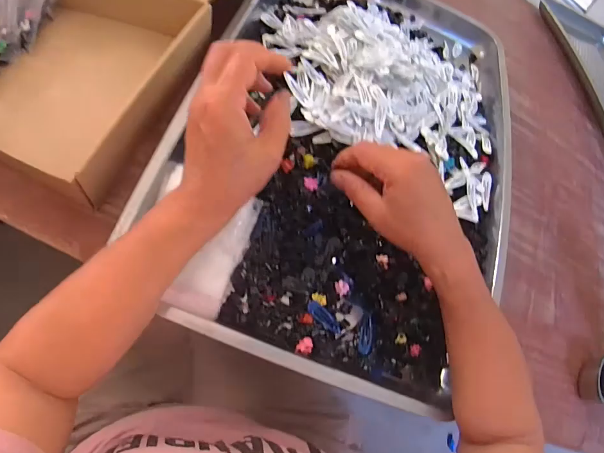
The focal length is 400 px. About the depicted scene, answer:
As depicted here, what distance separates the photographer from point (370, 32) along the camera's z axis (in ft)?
1.499

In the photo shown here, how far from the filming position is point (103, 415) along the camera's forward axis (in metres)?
0.419

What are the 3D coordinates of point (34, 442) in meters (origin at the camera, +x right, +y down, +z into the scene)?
(-0.176, 0.153, 0.198)

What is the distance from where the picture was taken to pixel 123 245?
0.874 ft

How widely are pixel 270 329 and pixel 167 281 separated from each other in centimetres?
12.2

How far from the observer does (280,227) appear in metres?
0.392

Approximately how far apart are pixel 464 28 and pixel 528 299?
18.46 inches

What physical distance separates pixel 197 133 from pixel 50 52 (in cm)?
36.2

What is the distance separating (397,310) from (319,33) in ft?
1.115

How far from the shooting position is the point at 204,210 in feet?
0.912

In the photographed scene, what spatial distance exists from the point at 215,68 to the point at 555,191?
54.3 cm

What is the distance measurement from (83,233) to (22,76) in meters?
0.267

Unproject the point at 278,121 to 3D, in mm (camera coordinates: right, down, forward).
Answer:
(-15, -79, 290)

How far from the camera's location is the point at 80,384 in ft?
0.785

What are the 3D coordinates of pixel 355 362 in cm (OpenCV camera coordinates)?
(5.9, 13.5, 38.3)

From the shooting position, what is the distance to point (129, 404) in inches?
17.55

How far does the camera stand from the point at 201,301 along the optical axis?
0.352 metres

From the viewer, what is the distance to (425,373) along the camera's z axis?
388 millimetres
